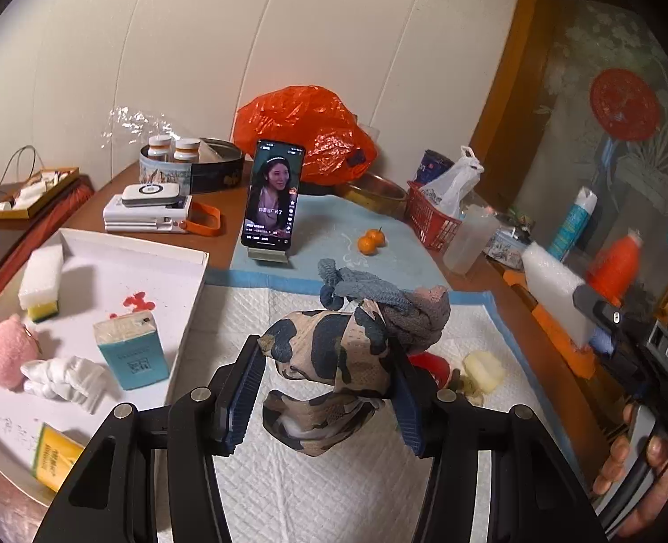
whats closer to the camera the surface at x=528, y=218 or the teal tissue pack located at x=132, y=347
teal tissue pack located at x=132, y=347
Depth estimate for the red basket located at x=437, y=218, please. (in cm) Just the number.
56.8
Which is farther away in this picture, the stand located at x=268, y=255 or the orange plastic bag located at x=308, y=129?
orange plastic bag
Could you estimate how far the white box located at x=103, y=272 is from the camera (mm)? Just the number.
263
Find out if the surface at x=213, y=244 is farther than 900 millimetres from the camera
No
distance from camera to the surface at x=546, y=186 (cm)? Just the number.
96.3
